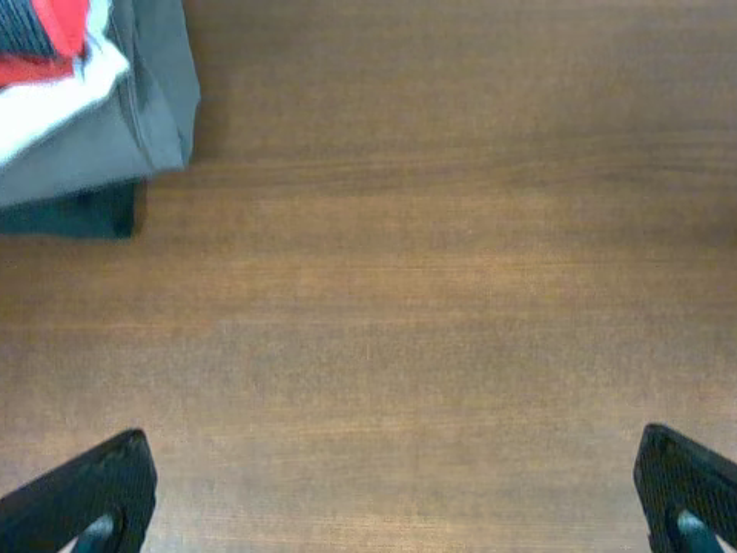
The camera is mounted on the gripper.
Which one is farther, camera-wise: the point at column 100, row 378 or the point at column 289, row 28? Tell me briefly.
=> It would be the point at column 289, row 28.
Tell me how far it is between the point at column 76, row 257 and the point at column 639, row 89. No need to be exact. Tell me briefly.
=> 45 centimetres or so.
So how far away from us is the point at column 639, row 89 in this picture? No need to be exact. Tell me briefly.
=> Roughly 38 centimetres from the viewpoint.
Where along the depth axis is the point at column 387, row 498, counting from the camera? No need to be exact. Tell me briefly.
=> I'd estimate 30 centimetres.
